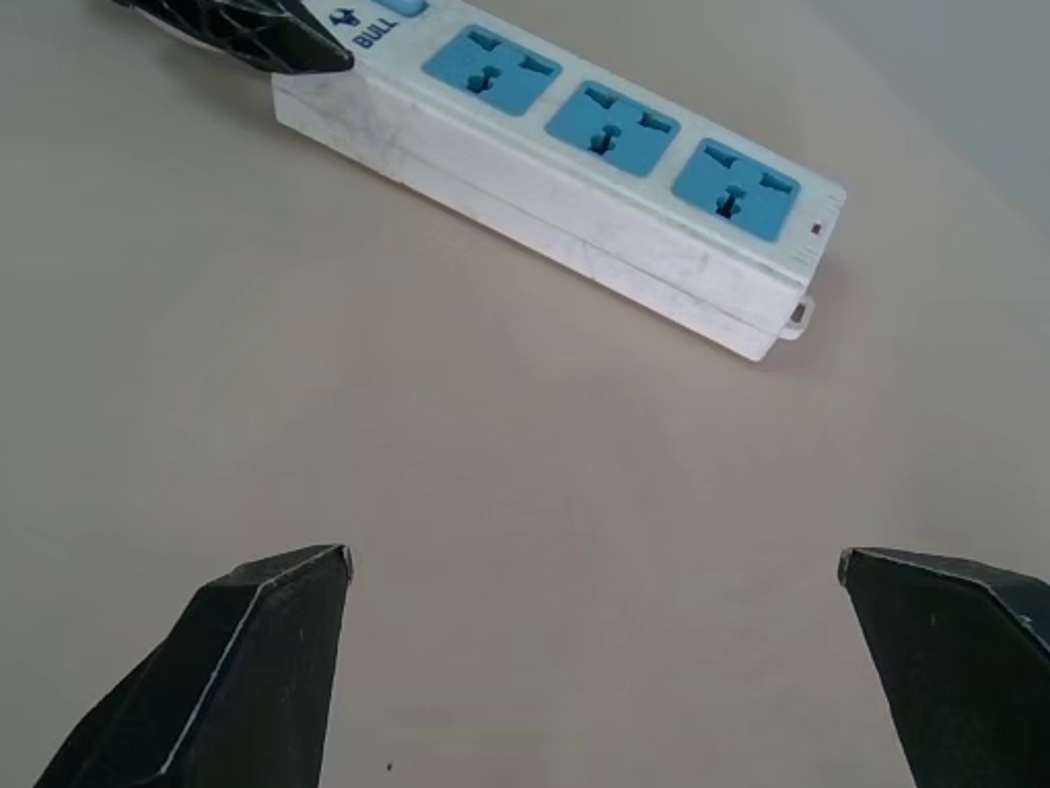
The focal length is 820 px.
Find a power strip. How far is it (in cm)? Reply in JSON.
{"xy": [659, 204], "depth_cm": 23.5}
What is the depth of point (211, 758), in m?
0.06
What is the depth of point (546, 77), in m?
0.25
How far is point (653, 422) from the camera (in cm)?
24.6
